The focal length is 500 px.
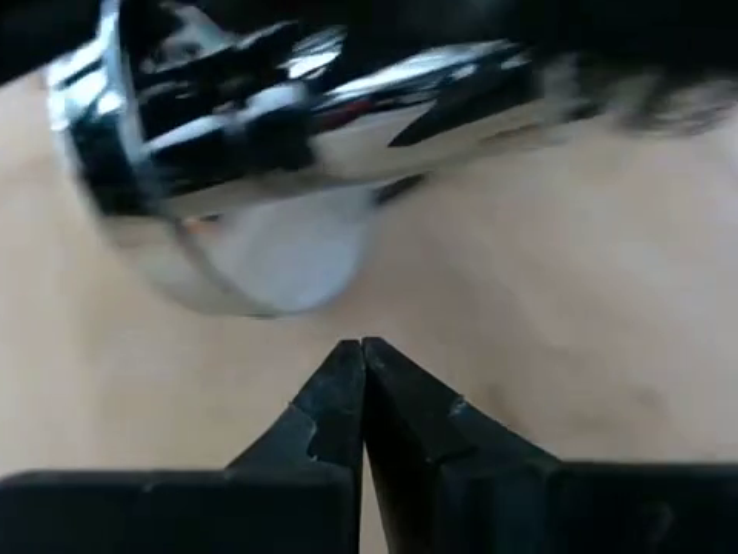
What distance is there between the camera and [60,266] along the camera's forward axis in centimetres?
16.1

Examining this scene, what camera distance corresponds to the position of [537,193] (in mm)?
177

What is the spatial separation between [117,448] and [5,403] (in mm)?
39

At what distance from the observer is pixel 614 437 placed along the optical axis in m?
0.132

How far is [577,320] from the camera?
0.150 meters

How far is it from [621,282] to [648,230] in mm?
23

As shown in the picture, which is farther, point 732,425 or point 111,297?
point 111,297

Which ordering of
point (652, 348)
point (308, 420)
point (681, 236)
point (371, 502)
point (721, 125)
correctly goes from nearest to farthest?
point (308, 420), point (371, 502), point (652, 348), point (681, 236), point (721, 125)

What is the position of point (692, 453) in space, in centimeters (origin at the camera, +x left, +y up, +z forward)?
(-7.9, -4.3, 13.0)

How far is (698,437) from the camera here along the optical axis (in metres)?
0.132

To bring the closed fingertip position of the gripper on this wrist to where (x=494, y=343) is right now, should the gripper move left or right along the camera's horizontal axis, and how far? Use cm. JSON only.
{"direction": "right", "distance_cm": 3.5}

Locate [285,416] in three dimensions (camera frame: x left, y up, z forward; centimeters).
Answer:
(1.2, -1.9, 6.8)

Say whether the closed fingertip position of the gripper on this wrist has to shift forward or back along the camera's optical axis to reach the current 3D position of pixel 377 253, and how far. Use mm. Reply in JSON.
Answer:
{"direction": "forward", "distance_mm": 54}

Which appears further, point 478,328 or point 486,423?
point 478,328

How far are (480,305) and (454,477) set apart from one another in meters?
0.100

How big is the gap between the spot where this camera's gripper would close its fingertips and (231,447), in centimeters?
4.9

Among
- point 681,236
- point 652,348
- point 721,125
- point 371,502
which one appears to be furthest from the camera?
point 721,125

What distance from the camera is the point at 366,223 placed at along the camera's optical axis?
0.171 m

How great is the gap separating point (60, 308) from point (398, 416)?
129 mm

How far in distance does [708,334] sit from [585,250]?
0.040 meters

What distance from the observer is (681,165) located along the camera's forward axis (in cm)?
18.3

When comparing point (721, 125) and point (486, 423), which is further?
point (721, 125)

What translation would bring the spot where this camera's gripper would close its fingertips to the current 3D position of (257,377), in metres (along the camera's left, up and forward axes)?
(0.032, -0.010, 0.031)

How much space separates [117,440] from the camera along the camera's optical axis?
13.0 cm

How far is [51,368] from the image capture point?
0.462ft

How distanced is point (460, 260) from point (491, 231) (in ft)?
0.052

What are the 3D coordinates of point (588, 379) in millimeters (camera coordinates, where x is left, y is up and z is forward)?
(-58, -27, 140)
